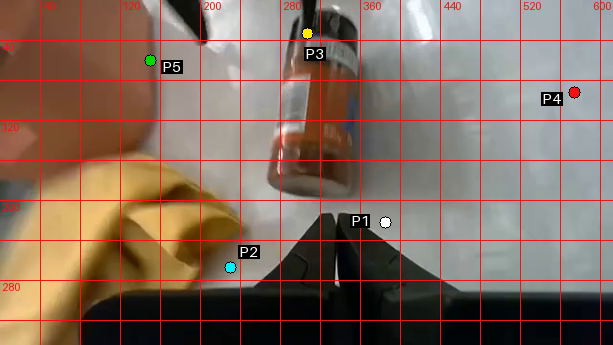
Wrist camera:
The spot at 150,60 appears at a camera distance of 0.345 m.
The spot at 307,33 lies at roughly 0.173 m from the camera.
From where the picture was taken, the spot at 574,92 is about 0.141 m away.
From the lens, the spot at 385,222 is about 0.165 m away.
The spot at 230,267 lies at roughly 0.206 m from the camera.
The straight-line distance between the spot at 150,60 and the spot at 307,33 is 0.252 m.
